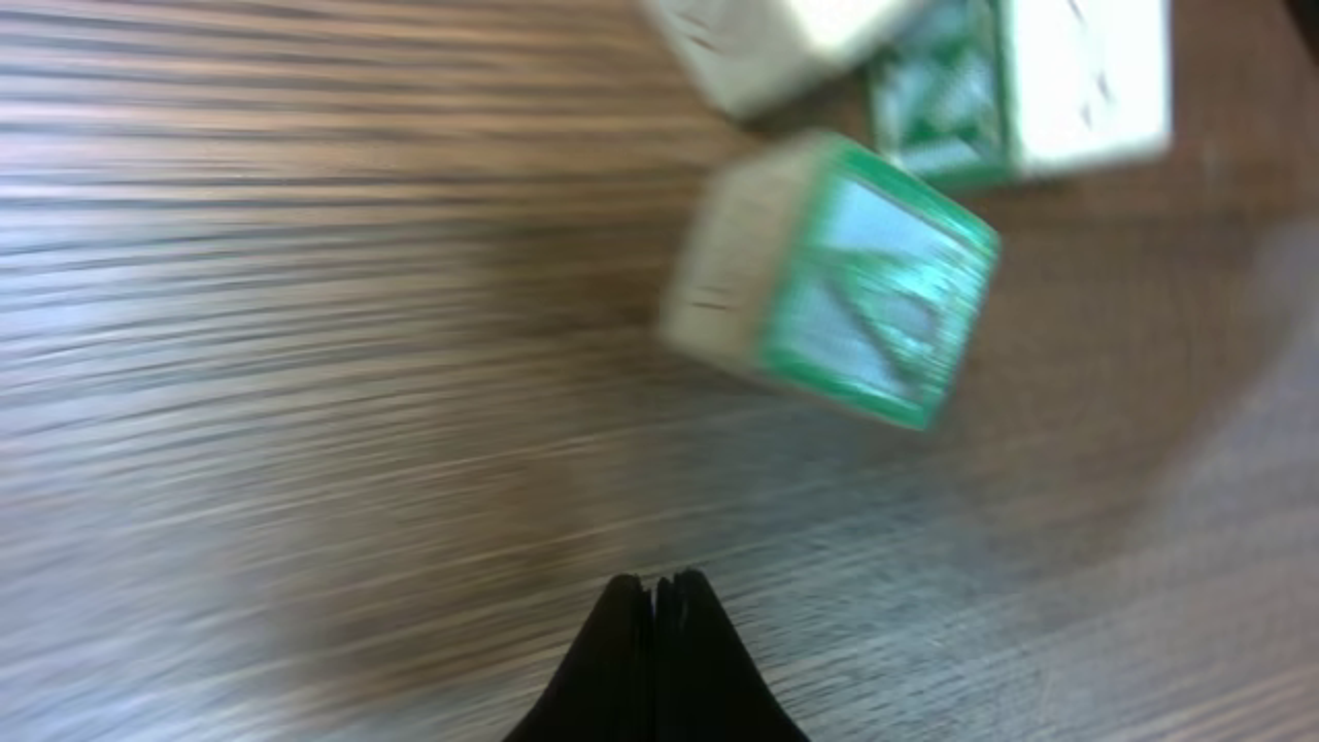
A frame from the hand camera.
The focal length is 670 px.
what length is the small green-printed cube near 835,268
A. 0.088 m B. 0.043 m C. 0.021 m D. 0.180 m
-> B
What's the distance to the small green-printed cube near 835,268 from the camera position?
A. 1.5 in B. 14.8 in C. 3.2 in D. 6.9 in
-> C
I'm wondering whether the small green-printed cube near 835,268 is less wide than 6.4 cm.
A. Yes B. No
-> A
